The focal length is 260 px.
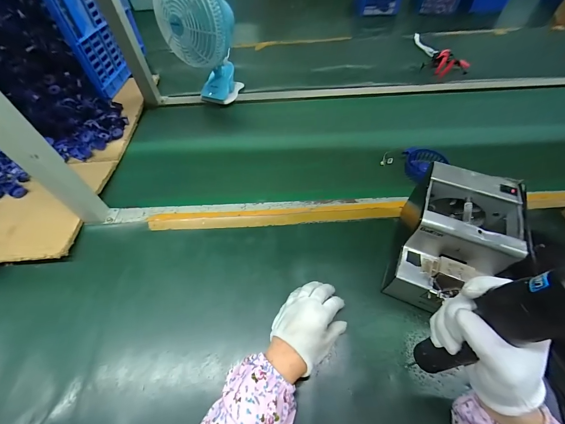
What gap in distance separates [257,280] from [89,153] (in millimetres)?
543

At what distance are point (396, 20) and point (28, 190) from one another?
246.0 centimetres

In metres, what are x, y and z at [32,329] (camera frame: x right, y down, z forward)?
(-0.393, 0.185, 0.407)

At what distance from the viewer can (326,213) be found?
52.2 centimetres

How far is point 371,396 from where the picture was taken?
0.35 meters

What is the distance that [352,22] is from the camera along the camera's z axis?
82.22 inches

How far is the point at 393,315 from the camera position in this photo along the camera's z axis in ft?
1.34

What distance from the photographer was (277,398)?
30.8 centimetres

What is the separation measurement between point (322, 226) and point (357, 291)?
0.14m

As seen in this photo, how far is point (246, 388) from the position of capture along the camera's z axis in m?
0.32

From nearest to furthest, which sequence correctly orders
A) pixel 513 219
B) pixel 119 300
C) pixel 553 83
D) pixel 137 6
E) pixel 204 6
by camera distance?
pixel 513 219
pixel 119 300
pixel 204 6
pixel 553 83
pixel 137 6

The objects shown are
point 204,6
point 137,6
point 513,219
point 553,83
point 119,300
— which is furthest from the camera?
point 137,6

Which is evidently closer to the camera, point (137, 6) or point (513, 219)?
point (513, 219)

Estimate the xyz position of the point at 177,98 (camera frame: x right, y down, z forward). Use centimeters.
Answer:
(-31.4, -34.1, 77.6)

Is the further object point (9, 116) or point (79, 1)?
point (79, 1)

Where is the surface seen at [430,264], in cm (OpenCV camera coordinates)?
(21.2, 7.6, 36.9)

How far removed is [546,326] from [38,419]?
587 mm

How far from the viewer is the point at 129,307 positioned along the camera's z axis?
0.43m

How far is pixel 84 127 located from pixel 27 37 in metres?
0.23

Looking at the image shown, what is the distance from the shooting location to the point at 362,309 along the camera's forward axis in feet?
1.34

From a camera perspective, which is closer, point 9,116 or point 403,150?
point 9,116

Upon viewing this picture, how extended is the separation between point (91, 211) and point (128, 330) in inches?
9.72

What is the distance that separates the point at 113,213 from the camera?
543 millimetres
